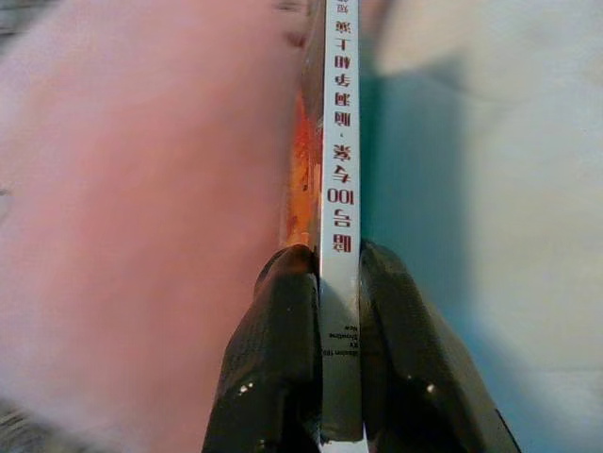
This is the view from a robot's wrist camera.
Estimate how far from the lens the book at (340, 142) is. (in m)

0.091 m

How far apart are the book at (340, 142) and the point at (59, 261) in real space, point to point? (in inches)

5.7 in

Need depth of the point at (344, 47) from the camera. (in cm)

10.1 cm

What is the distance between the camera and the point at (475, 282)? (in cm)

16.7 cm

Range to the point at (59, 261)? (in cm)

17.0 cm

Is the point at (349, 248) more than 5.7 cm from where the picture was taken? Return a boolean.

true

